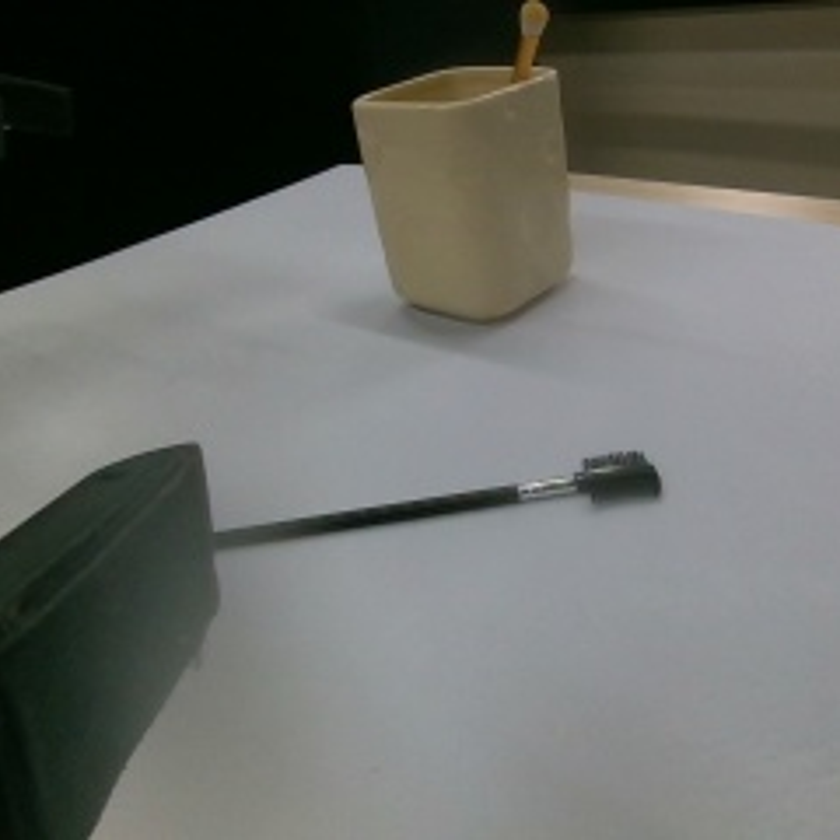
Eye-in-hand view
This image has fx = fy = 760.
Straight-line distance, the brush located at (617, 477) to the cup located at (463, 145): 169 mm.
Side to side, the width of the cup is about 99 mm.
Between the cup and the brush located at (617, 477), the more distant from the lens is the cup.
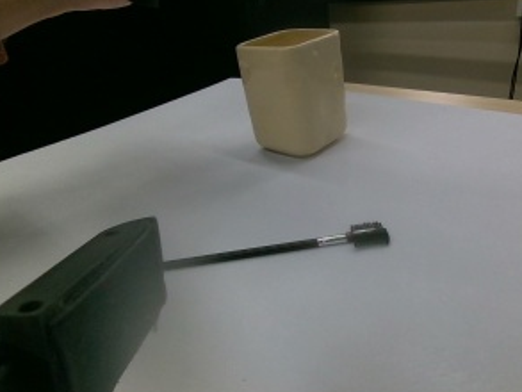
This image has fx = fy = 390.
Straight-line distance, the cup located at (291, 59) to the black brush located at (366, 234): 172 mm.
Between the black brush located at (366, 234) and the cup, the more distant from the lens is the cup.
